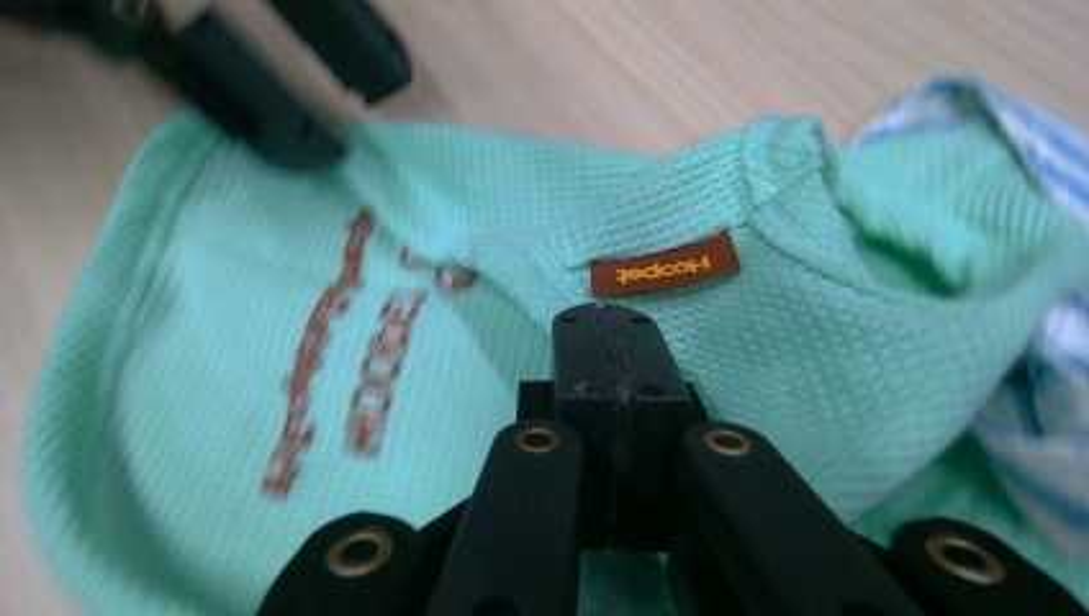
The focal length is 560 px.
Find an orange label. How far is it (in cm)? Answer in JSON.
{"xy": [687, 265], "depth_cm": 12.3}
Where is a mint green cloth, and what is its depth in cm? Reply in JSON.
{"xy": [848, 347], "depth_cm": 10.0}
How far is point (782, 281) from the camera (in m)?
0.112
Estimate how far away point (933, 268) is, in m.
0.125
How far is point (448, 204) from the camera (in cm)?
15.8
